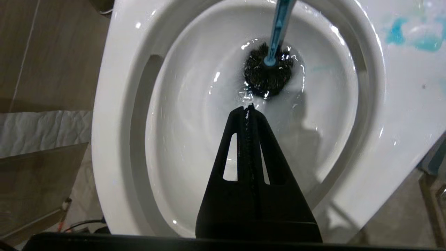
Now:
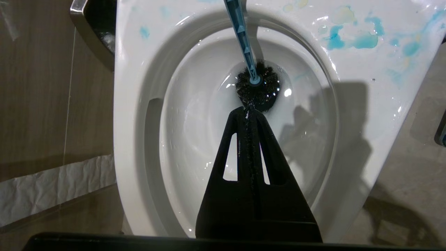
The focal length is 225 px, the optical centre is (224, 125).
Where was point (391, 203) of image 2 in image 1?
hidden
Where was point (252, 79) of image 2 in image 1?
[267, 60]
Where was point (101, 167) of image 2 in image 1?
[61, 123]
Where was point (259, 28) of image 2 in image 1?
[298, 2]
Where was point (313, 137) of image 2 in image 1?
[321, 135]
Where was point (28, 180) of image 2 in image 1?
out of view
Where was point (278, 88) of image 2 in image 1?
[290, 76]
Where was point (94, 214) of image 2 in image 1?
[40, 175]
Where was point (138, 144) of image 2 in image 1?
[127, 105]
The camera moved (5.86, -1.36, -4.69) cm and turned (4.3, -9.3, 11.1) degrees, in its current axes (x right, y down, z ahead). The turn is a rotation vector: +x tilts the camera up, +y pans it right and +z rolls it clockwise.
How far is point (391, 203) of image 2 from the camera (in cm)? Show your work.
In image 1: hidden, so can't triangulate
Depth by eye ≈ 58.9 cm
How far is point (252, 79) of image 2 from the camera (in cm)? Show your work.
In image 1: (267, 60)
Lens distortion: small
Without the rotation = (267, 60) rotated by (-4.3, 9.3, -11.1) degrees = (293, 65)
Shift in x = 293 − 252 = 41 px
Pixels from centre = 293 − 224 = 69 px
Depth = (focal length × move right − pixels from centre × move ahead) ÷ shift = (225 × 5.86 − 69 × (-4.69)) ÷ 41 = (1318.5 − (-323.61)) ÷ 41 = 1642.11 ÷ 41 = 40.1 cm
